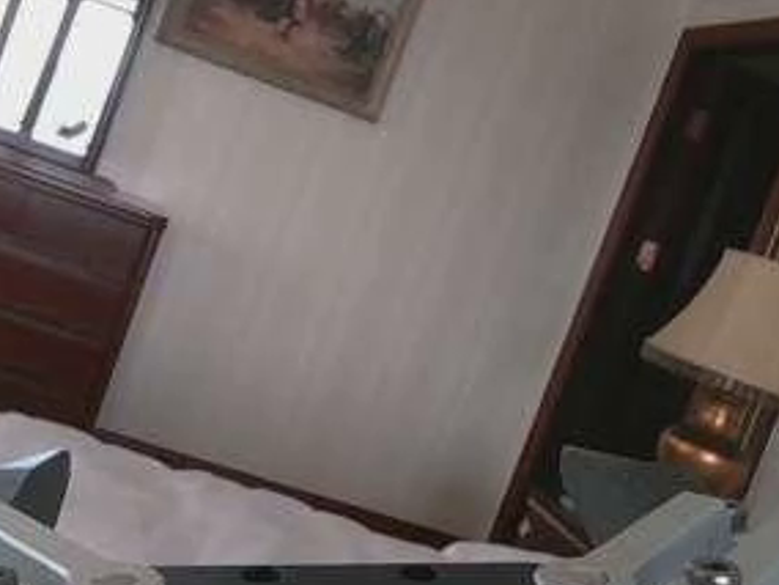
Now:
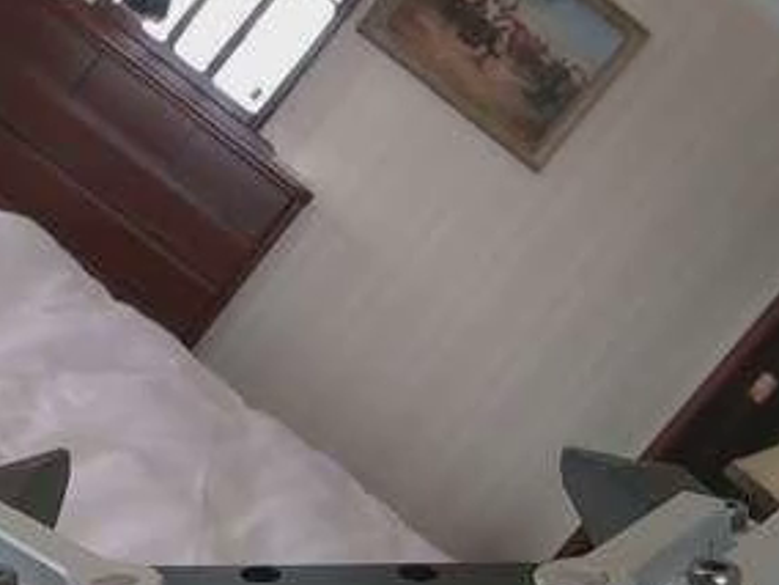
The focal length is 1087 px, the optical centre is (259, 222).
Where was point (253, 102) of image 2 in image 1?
[79, 144]
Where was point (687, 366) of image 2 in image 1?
[572, 258]
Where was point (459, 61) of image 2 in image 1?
[266, 41]
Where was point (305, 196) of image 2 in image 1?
[160, 221]
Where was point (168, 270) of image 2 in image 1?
[49, 340]
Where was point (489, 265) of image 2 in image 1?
[359, 225]
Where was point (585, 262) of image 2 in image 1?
[448, 192]
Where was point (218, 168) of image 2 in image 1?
[64, 224]
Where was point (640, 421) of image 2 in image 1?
[547, 324]
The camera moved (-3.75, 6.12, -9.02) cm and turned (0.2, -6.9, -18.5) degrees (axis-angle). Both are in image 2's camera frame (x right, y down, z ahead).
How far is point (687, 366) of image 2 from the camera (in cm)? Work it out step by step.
In image 1: (572, 258)
Lens distortion: small
Corrected for the turn = (572, 258) rotated by (-0.2, 6.9, 18.5) degrees = (687, 387)
Shift in y = 387 − 366 = 21 px
Pixels from centre = 387 − 222 = 165 px
Depth = (focal length × move down − pixels from centre × move ahead) ÷ shift = (1087 × 6.12 − 165 × (-9.02)) ÷ 21 = (6652.44 − (-1488.3)) ÷ 21 = 8140.74 ÷ 21 = 387.7 cm
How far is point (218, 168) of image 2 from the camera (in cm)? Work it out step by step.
In image 1: (64, 224)
Lens distortion: small
Corrected for the turn = (64, 224) rotated by (-0.2, 6.9, 18.5) degrees = (203, 187)
Shift in y = 187 − 168 = 19 px
Pixels from centre = 187 − 222 = -35 px
Depth = (focal length × move down − pixels from centre × move ahead) ÷ shift = (1087 × 6.12 − (-35) × (-9.02)) ÷ 19 = (6652.44 − 315.7) ÷ 19 = 6336.74 ÷ 19 = 333.5 cm
